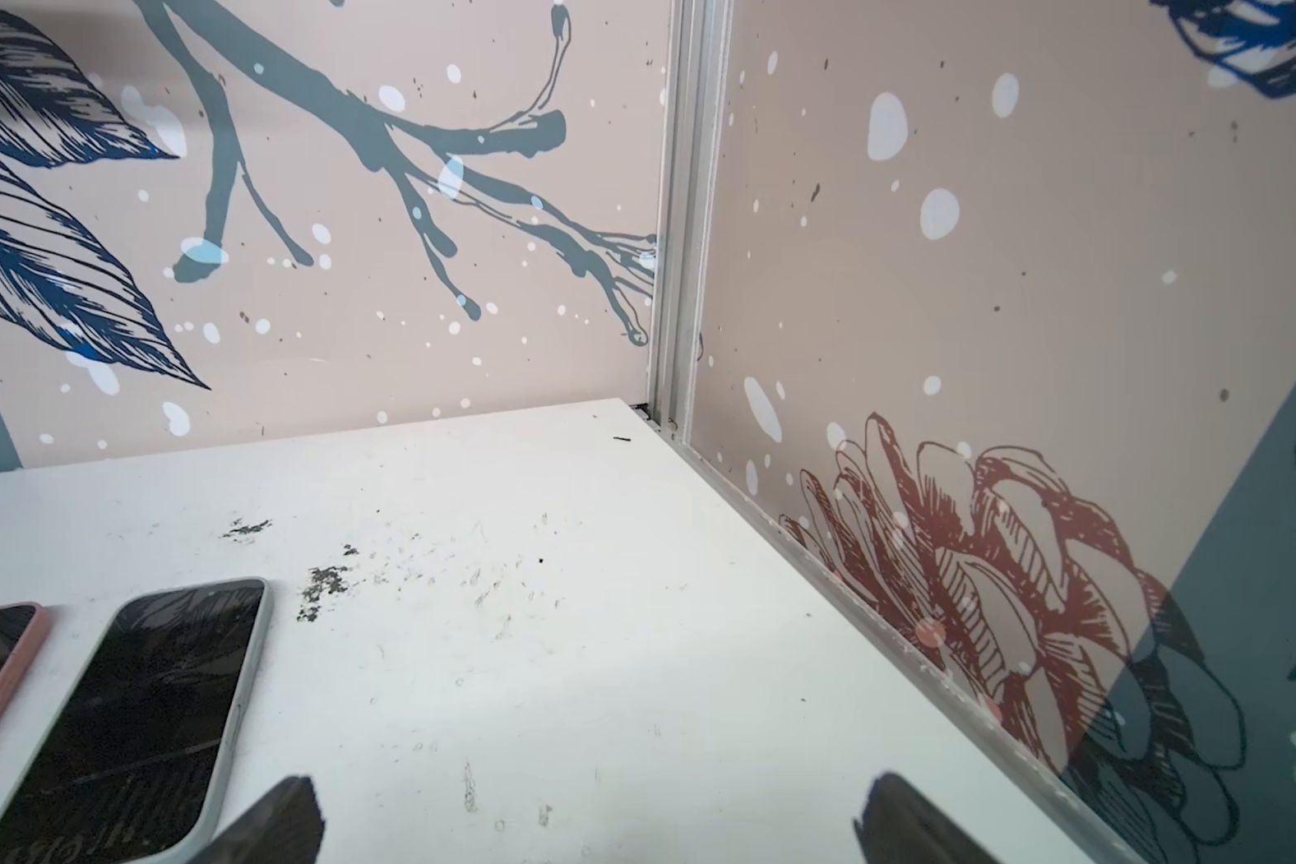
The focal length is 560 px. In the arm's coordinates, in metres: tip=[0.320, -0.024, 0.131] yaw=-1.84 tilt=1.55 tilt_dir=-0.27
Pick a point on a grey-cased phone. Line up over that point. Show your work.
Grey-cased phone: pixel (119, 741)
Spot straight below the gripper: below the image
Gap right in the image ~ -0.192 m
Gap up in the image ~ 0.099 m
Image right, in the arm's axes = (cos(yaw), sin(yaw)) = (cos(-1.84), sin(-1.84)) = (-0.266, -0.964)
Image up, in the arm's axes = (-sin(yaw), cos(yaw)) = (0.964, -0.266)
Move = gap right * image right + gap up * image up = -0.192 * (-0.266, -0.964) + 0.099 * (0.964, -0.266) = (0.147, 0.159) m
Goal = tip + move = (0.320, -0.024) + (0.147, 0.159) = (0.467, 0.135) m
Distance to move = sqrt(0.147**2 + 0.159**2) = 0.217 m
Lined up already (within 0.02 m)? 0.217 >= 0.02, so no
